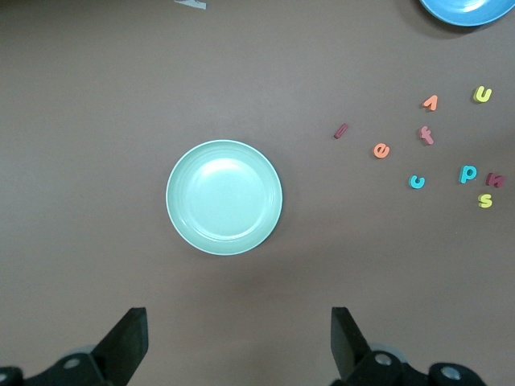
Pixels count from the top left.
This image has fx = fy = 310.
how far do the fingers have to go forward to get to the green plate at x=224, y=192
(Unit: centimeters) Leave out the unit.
38.6

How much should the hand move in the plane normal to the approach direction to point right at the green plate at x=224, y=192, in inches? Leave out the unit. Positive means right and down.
-2.1, -1.4

